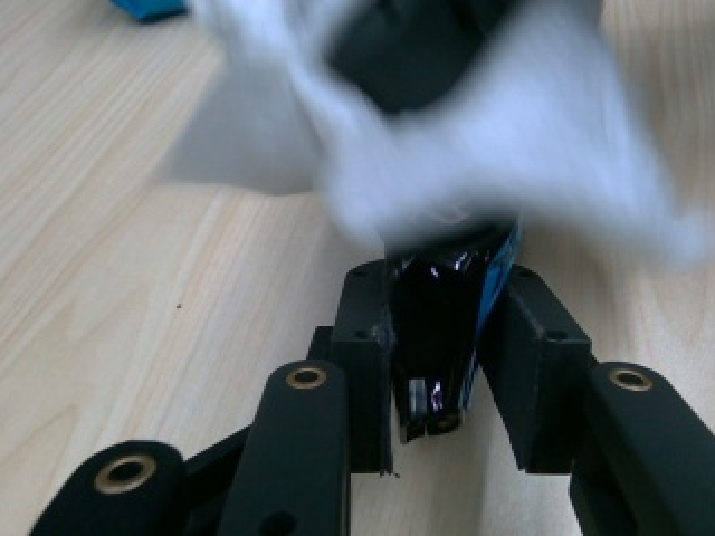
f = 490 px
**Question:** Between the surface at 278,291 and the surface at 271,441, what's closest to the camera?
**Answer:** surface at 271,441

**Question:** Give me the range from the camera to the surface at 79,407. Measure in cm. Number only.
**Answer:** 14.6

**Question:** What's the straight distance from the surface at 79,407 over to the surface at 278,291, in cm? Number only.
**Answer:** 6.5

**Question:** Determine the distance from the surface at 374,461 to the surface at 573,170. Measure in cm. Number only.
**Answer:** 5.6

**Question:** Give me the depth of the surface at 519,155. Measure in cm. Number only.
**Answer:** 7.0

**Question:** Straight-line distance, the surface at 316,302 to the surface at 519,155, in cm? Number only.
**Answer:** 9.7

